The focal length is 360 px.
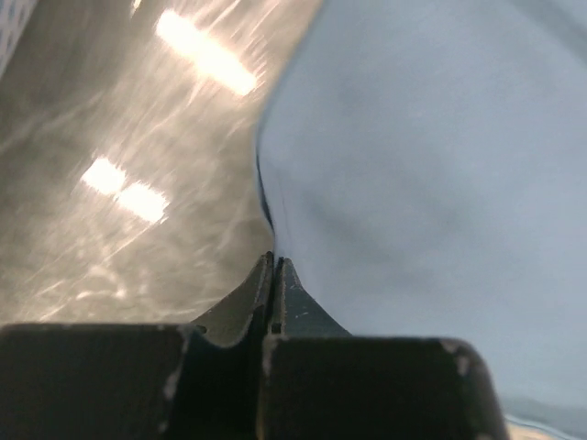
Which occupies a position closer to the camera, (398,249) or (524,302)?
(398,249)

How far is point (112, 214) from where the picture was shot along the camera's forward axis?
0.184 meters

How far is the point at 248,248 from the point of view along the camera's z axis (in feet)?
0.668

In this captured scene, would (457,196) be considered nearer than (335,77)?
No

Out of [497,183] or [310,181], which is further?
[497,183]

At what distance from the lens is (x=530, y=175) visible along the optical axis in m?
0.231

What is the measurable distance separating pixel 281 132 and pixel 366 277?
10.3 centimetres

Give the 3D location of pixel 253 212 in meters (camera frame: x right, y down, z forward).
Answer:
(-0.021, -0.006, 0.199)

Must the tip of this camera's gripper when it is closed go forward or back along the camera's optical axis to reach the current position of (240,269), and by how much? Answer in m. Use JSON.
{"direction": "forward", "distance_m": 0.057}

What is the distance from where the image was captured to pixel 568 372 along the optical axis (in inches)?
11.27

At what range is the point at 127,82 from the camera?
0.170m

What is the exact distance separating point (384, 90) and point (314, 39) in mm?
47

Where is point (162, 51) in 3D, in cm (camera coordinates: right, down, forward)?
(-6.2, -8.1, 17.0)

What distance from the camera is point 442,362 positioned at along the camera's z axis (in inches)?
1.26

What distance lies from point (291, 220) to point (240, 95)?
72 mm

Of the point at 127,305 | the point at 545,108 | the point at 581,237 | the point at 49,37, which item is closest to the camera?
the point at 49,37

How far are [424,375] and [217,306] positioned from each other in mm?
68

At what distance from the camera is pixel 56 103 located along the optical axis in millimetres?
166

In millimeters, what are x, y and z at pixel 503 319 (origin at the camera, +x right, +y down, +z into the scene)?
(154, 71, 258)

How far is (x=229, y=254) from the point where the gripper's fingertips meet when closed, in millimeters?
61

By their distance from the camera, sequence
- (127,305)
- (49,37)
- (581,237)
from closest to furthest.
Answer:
(49,37) < (127,305) < (581,237)

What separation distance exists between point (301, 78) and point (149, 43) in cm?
7.5

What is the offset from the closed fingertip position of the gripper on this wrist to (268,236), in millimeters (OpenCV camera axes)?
(-8, -9, 55)

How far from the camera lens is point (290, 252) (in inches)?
8.26

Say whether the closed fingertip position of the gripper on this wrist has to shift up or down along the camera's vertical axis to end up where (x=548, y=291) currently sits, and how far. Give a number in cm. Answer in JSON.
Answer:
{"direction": "down", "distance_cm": 3.3}

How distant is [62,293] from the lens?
189 mm

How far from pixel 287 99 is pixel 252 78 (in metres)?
0.021
